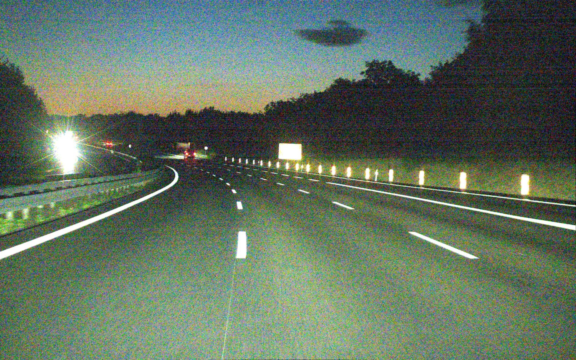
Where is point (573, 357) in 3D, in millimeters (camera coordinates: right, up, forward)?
(2314, -1444, 8264)

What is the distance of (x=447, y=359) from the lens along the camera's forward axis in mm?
8147

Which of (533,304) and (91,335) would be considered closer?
(91,335)

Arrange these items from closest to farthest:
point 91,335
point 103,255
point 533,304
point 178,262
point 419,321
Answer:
1. point 91,335
2. point 419,321
3. point 533,304
4. point 178,262
5. point 103,255

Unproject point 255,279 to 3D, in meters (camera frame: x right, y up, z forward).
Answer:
(-0.41, -1.36, 13.61)

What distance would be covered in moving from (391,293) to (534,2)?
5256cm

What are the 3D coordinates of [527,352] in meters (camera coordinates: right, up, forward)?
(1.99, -1.44, 8.45)

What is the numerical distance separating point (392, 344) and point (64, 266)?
7.77 m

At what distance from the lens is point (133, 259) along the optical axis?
53.5ft

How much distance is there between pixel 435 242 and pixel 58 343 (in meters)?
12.3

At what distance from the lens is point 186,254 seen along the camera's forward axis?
1716 centimetres

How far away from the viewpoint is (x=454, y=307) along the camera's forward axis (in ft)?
36.2

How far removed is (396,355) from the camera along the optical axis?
8282 millimetres

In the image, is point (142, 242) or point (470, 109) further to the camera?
point (470, 109)

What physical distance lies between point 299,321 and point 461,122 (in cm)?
6477

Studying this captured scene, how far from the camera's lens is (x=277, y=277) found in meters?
13.8

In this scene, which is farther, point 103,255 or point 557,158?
point 557,158

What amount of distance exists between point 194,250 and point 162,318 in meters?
7.74

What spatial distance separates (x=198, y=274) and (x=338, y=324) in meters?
4.54

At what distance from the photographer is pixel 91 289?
1245cm

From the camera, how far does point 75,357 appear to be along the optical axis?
26.9 ft

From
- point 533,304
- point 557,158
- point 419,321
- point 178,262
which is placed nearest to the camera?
point 419,321

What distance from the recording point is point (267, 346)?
8.73 m
